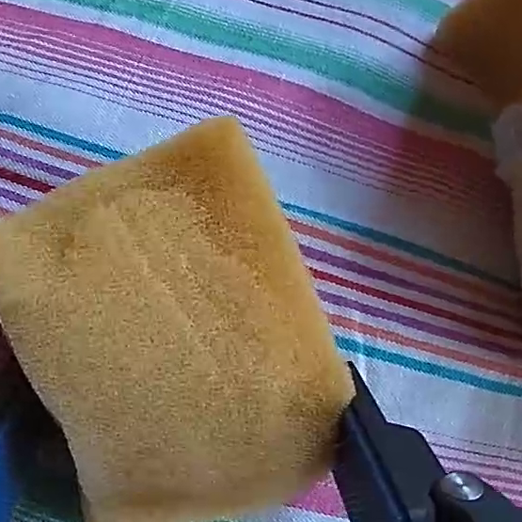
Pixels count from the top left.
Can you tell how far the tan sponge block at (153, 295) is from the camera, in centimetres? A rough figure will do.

10 cm.

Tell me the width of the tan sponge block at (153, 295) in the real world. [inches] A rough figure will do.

2 in.

